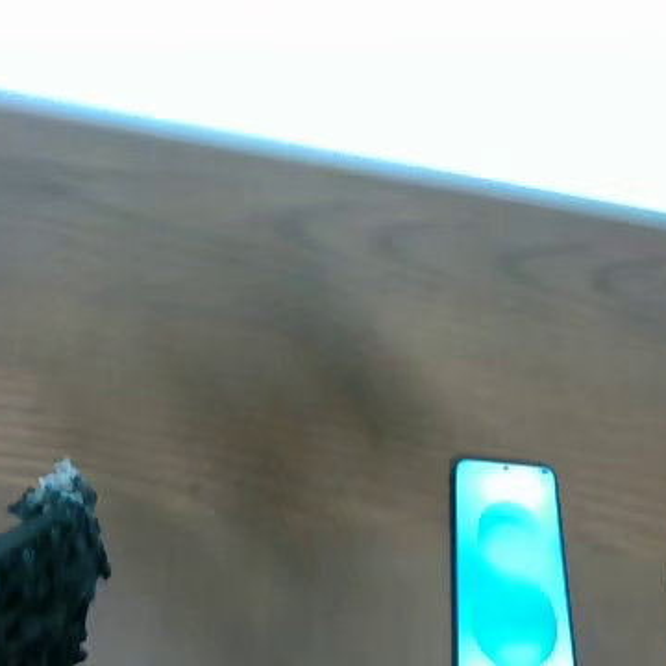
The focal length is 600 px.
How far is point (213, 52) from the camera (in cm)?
49.7
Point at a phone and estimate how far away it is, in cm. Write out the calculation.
Pixel: (513, 609)
Endpoints: (452, 562), (565, 562)
Size in the image = 565 - 452 = 113 px
Real size ≈ 7.7 cm
Distance from the camera = focal length · real size / size in the image = 600 · 7.7 / 113 = 40.9 cm
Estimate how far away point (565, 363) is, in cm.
49.2
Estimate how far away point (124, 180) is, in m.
0.50
